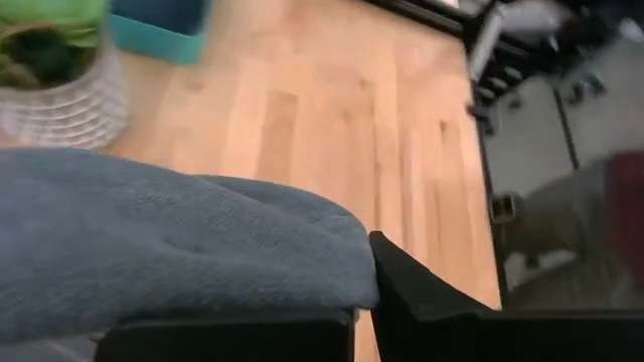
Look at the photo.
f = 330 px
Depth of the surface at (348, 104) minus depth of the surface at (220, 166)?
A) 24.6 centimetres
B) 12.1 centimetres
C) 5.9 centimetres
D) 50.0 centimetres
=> B
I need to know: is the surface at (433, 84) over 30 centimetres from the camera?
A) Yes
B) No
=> A
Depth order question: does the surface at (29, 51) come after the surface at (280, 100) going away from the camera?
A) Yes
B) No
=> B
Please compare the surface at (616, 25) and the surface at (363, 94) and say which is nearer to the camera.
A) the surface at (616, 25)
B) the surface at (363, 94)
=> B
